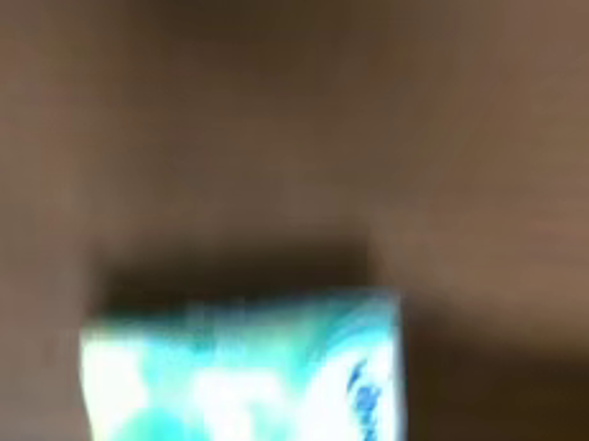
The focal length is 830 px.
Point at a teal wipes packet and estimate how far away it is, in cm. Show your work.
Pixel: (240, 396)
Opposite edges: (93, 439), (400, 409)
Size in the image = √((400 - 93)² + (439 - 409)²) = 308 px
Physical size ≈ 7.0 cm
Depth = focal length × physical size / size in the image = 830 × 7.0 / 308 = 18.9 cm
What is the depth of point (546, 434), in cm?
22.0
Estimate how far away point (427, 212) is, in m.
0.212
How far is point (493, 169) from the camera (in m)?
0.212
